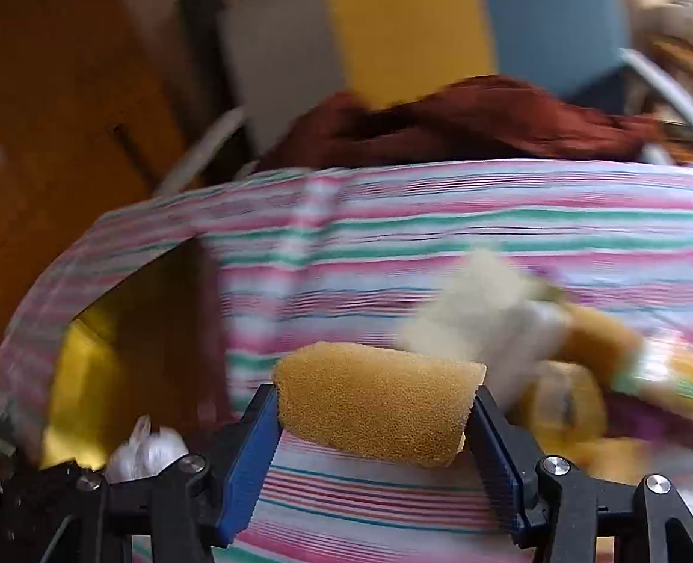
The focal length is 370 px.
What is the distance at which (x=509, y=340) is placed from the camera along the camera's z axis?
0.657 feet

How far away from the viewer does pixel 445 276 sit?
0.344 m

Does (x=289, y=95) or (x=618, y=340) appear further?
(x=289, y=95)

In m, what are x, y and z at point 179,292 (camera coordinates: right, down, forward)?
(-0.226, 0.014, 0.465)

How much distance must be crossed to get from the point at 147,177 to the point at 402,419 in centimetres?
146.8

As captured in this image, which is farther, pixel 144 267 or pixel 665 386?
pixel 144 267

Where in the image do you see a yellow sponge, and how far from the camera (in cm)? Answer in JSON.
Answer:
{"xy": [374, 403], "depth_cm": 12.0}

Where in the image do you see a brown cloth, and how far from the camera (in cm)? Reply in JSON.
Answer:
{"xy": [464, 126], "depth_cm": 50.8}

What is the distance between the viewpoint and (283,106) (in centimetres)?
102.1

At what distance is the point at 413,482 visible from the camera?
9.08 inches

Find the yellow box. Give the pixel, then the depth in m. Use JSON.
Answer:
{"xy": [85, 385], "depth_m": 0.422}

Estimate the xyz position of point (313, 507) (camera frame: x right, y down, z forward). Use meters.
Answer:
(-0.027, 0.167, 0.237)

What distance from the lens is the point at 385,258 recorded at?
15.16 inches

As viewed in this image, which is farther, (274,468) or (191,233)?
(191,233)

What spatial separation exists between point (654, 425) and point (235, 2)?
1281mm

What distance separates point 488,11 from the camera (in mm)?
671

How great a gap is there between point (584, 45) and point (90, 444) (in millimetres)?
1229

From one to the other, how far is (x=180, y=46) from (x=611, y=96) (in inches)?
59.30

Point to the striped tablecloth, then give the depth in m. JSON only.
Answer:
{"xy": [554, 234], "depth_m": 0.337}

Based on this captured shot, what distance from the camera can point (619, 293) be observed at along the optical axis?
0.269m

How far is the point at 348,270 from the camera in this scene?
0.388 m
